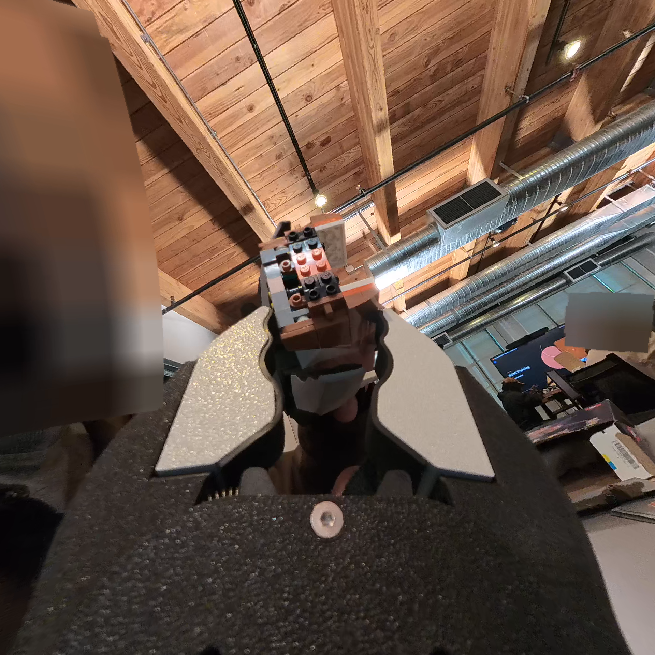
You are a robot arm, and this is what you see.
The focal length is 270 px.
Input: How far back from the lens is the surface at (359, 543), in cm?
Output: That's 4.7 cm.
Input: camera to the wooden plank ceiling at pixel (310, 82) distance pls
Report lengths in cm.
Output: Somewhere near 204.6 cm.
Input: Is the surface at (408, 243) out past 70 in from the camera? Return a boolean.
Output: true
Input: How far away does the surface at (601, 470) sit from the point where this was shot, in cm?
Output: Looks like 44.9 cm.
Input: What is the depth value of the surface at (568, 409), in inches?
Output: It's 183.2 in away.
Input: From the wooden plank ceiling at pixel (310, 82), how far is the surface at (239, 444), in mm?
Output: Somewhere around 2713 mm.
